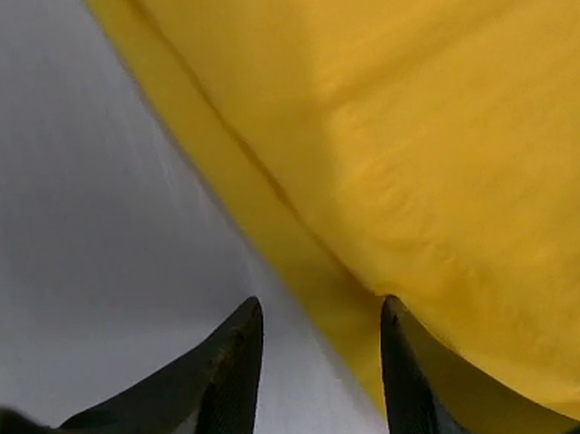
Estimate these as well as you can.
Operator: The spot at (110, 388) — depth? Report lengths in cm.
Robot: 14.1
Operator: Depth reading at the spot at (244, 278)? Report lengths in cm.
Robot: 14.5
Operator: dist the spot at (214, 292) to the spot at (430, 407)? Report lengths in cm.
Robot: 7.5
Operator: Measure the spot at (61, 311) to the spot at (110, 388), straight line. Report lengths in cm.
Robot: 2.3
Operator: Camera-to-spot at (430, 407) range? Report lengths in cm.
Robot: 7.8
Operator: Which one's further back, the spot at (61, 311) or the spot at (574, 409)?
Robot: spot at (574, 409)
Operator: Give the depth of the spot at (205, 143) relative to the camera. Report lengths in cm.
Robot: 13.6
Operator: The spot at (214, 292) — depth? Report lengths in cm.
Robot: 14.3
